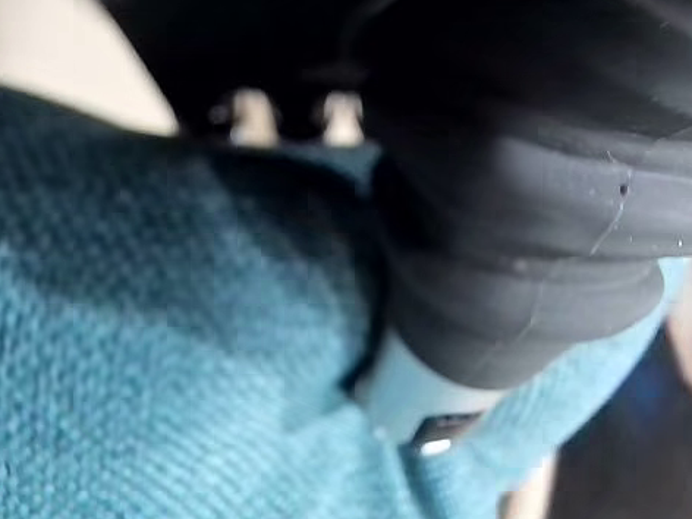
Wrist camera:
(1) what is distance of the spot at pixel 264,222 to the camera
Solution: 9 centimeters.
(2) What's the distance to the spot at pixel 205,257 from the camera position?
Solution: 9 centimeters.
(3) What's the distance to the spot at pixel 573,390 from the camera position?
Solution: 10 centimeters.
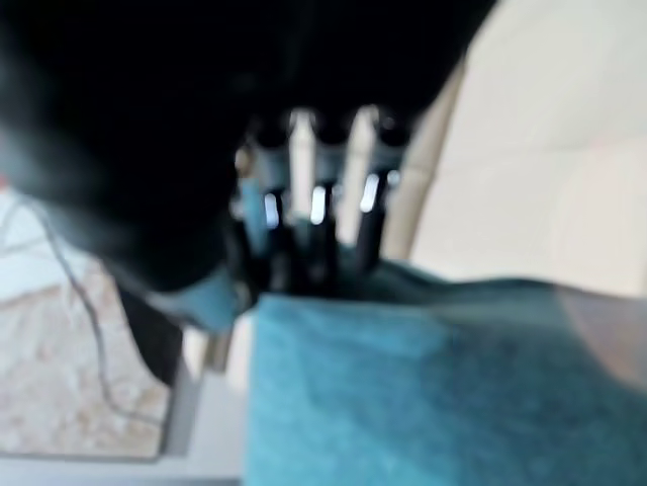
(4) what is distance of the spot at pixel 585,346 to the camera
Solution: 9 centimeters.
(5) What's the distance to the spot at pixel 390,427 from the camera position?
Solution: 8 centimeters.
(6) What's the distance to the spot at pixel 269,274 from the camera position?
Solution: 11 centimeters.
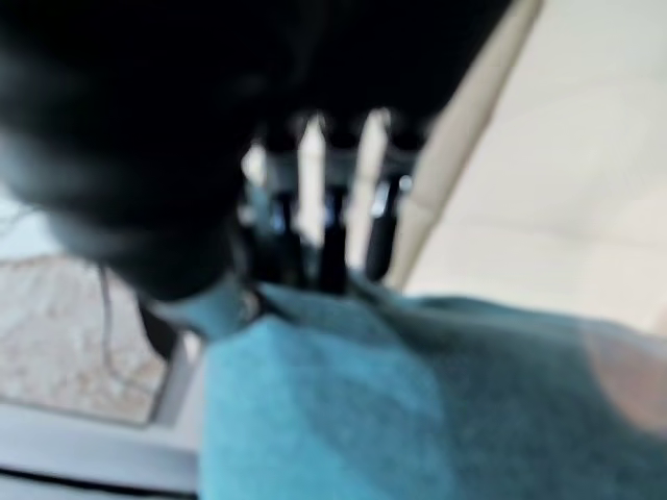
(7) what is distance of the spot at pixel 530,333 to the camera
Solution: 10 centimeters.
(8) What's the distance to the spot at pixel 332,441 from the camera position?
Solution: 9 centimeters.
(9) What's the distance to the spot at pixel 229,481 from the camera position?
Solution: 9 centimeters.
